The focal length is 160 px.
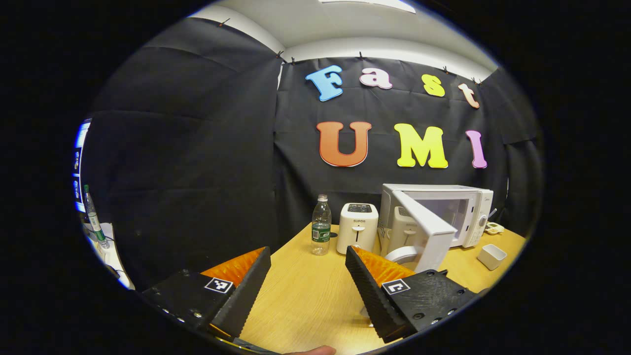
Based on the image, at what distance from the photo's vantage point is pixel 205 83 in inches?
19.77

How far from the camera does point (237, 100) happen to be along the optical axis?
2.187 feet

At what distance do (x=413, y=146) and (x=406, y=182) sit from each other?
231mm

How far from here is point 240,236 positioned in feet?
2.385

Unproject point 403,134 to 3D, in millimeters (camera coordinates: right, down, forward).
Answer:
(516, -293, 751)

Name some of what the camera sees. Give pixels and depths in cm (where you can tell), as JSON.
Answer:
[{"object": "water bottle", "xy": [321, 225]}, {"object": "wooden table", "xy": [305, 301]}, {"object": "white microwave", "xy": [471, 212]}, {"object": "white toaster", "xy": [358, 228], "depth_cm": 42.5}]

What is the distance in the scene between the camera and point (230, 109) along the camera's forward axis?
64.9 centimetres

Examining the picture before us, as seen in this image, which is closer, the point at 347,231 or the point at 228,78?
the point at 347,231

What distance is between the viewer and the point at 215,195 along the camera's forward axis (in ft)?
2.082

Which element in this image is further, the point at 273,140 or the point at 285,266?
the point at 273,140

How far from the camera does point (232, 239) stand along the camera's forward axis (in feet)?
2.278

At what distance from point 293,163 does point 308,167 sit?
8.6 centimetres

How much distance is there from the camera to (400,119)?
0.757 m

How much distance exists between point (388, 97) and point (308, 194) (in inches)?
32.76

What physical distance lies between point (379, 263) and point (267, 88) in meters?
1.047

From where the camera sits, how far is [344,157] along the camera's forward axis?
83.0cm

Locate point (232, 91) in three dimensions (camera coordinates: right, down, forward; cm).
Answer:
(-42.6, -53.0, 63.1)

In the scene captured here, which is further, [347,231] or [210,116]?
[210,116]
